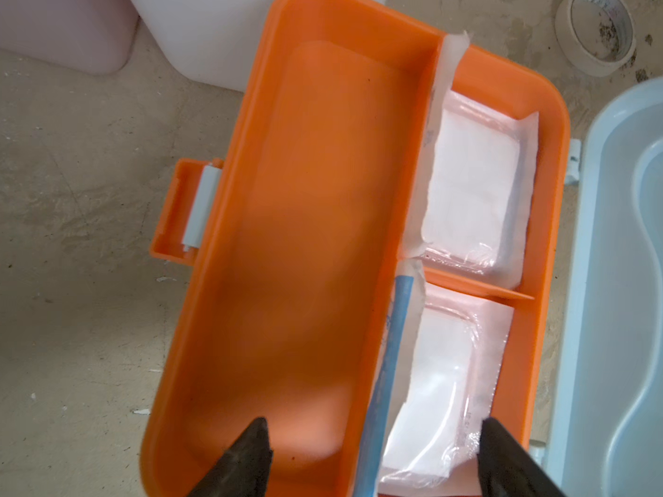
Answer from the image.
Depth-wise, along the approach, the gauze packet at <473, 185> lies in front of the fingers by 10.9 cm.
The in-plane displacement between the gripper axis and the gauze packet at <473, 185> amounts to 5.3 cm right and 4.4 cm up.
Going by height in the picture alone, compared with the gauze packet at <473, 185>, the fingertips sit lower.
